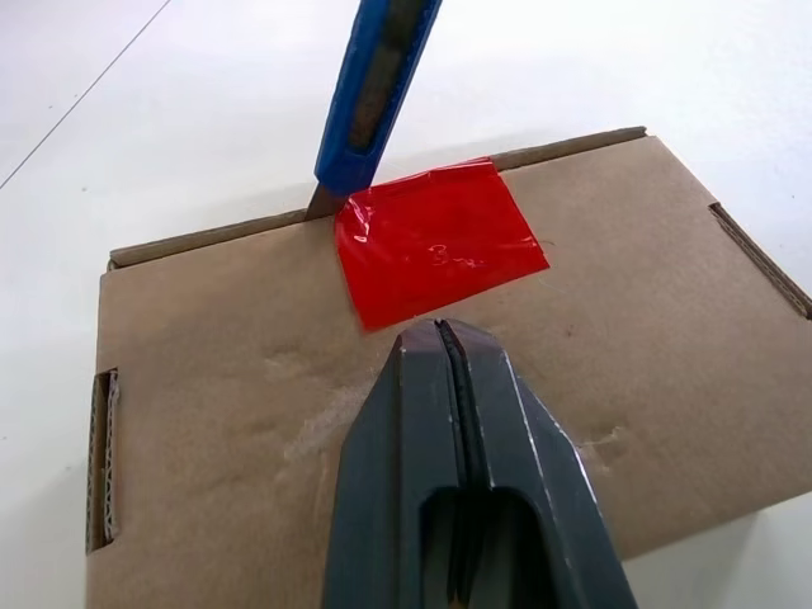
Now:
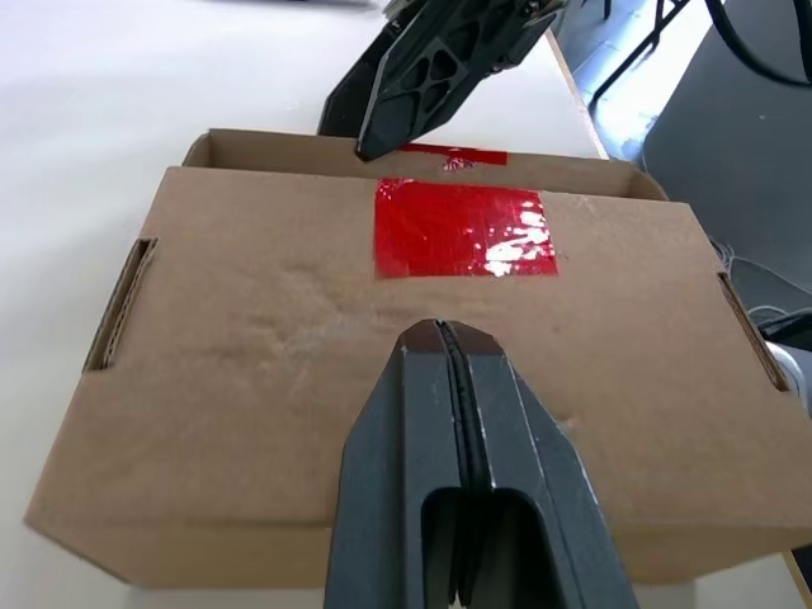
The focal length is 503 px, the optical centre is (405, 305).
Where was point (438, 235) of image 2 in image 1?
moved
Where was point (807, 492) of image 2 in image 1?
out of view
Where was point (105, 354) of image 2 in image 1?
on the gripper
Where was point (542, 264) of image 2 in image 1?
moved
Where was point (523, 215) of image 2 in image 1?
moved
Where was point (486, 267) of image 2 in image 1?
moved
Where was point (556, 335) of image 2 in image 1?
moved
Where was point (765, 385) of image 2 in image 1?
moved
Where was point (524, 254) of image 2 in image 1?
moved
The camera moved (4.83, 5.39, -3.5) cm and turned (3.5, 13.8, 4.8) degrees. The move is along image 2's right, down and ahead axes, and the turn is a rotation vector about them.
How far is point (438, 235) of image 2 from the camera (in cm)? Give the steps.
Same point in image 1: it moved, so can't triangulate
Depth ~ 12.9 cm
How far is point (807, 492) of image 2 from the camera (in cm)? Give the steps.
Same point in image 1: out of view, so can't triangulate
Depth ~ 9.7 cm
